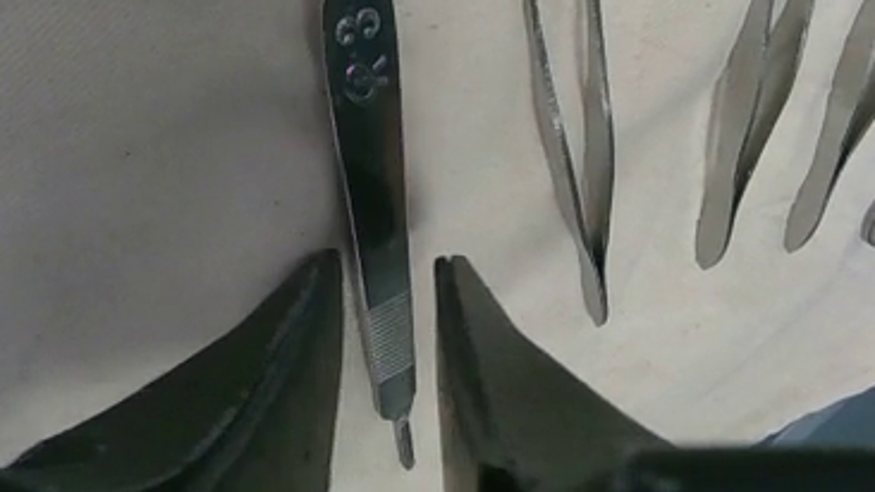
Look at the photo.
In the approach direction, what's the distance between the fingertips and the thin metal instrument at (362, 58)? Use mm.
10 mm forward.

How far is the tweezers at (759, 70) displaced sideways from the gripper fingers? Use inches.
Just about 3 in to the right.

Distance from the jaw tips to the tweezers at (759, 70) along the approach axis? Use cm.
About 4 cm, forward only.

